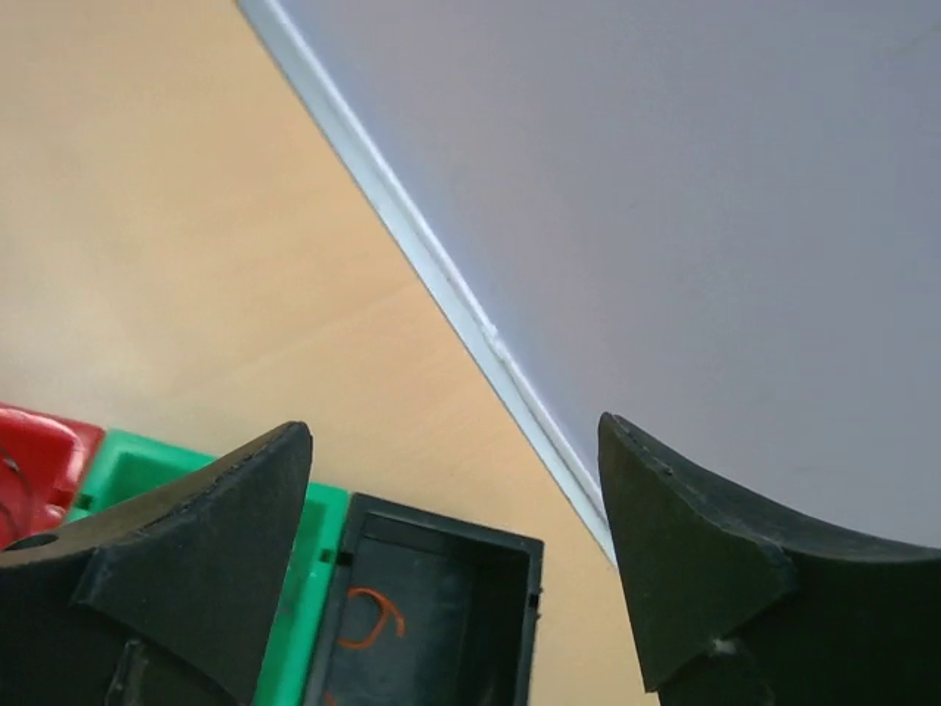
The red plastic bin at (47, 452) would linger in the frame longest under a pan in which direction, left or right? left
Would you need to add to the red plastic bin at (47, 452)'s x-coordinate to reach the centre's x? yes
